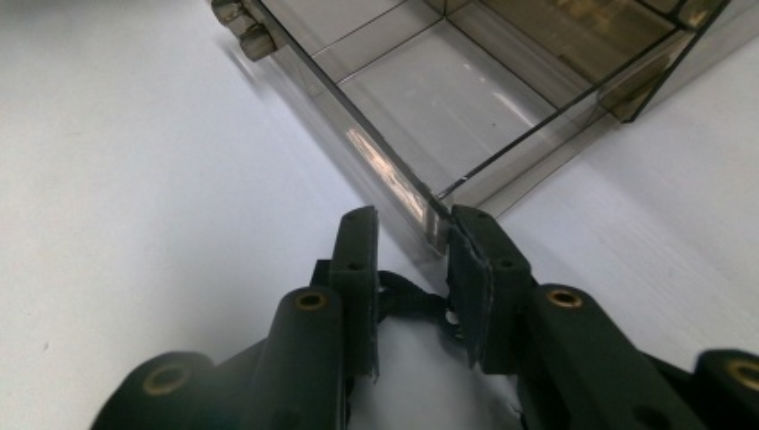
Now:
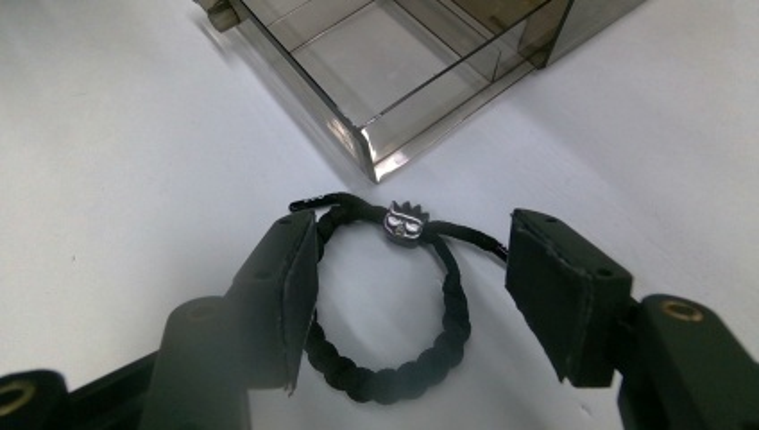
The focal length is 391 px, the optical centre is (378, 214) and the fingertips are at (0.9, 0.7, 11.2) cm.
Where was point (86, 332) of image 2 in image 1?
out of view
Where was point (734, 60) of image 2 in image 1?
out of view
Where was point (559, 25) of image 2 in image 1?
[663, 76]
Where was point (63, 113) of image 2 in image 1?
[52, 157]
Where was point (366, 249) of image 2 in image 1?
[420, 352]
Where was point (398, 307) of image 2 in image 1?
out of view
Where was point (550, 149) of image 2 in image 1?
[644, 227]
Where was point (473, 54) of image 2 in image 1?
[571, 106]
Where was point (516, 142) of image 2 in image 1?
[600, 216]
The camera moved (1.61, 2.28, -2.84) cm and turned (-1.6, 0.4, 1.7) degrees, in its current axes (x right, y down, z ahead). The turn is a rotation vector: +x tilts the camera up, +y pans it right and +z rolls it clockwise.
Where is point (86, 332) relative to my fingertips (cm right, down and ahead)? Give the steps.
Same point in image 1: out of view, so can't triangulate
Estimated depth ≈ 13.3 cm
Right of the camera ≈ -10.1 cm
Down from the camera ≈ 4.1 cm
Offset = (right, down, depth) − fingertips = (-10.1, 4.1, 13.3) − (0.9, 0.7, 11.2) = (-11.0, 3.4, 2.1) cm
Between the fingers? no
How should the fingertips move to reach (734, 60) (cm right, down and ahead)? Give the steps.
Same point in image 1: out of view, so can't triangulate
Estimated depth ≈ 16.0 cm
Right of the camera ≈ 14.7 cm
Down from the camera ≈ -6.4 cm
Offset = (right, down, depth) − fingertips = (14.7, -6.4, 16.0) − (0.9, 0.7, 11.2) = (13.8, -7.1, 4.8) cm
Between the fingers? no
